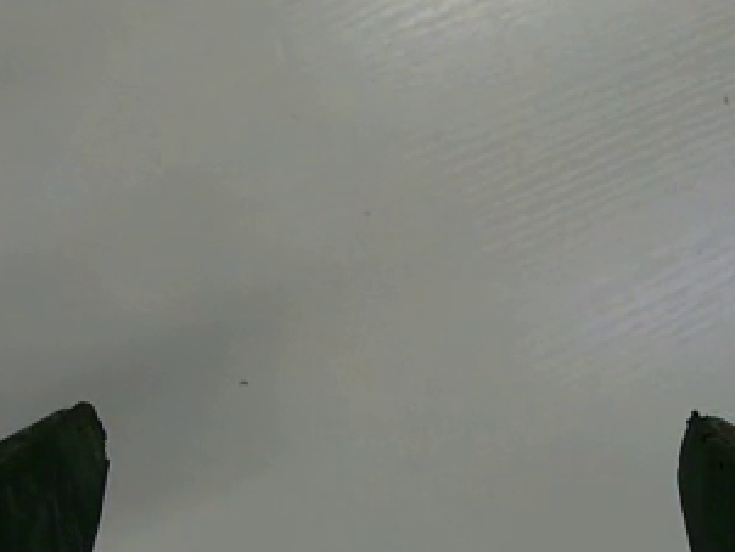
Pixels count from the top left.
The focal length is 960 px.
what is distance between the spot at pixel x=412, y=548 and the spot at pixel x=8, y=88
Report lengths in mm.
About 196 millimeters.
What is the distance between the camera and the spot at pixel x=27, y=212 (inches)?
The spot at pixel x=27, y=212 sits about 11.2 inches away.
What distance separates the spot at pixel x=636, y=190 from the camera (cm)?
Depth: 31.6 centimeters.
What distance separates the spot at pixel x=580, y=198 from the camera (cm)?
Somewhere near 31.3 centimeters.
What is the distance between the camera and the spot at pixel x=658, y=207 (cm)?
31.9 centimeters from the camera.
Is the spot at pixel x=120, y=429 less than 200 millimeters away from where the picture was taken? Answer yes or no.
no
